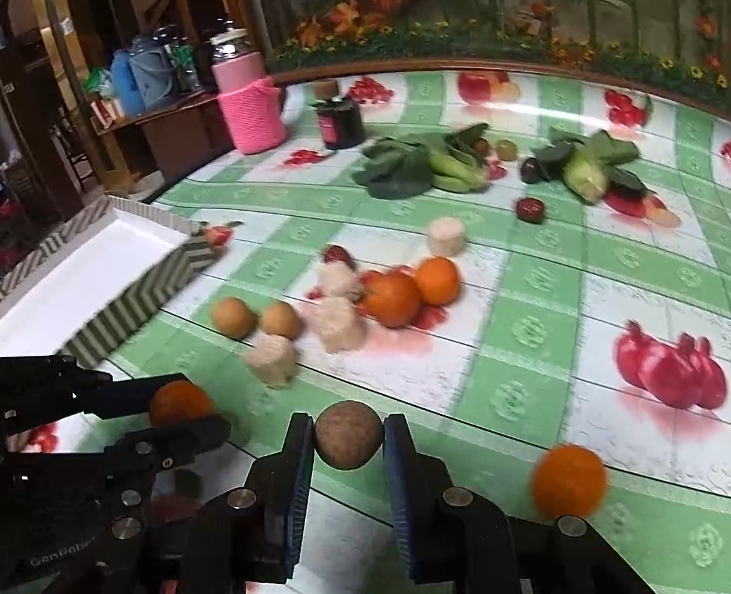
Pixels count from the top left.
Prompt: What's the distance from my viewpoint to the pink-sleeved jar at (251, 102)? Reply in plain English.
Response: Seen from the camera, the pink-sleeved jar at (251, 102) lies at a depth of 455 millimeters.

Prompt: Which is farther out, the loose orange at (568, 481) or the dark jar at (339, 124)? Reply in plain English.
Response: Out of the loose orange at (568, 481) and the dark jar at (339, 124), the one further from the camera is the dark jar.

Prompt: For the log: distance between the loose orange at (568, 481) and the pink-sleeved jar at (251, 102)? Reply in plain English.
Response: Taking depth into account, the loose orange at (568, 481) and the pink-sleeved jar at (251, 102) are 523 millimeters apart.

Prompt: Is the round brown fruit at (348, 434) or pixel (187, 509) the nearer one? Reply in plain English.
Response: When the round brown fruit at (348, 434) and pixel (187, 509) are compared by distance to the camera, the closer is the round brown fruit at (348, 434).

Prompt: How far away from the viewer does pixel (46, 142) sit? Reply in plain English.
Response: The camera sees pixel (46, 142) at a depth of 2441 millimeters.

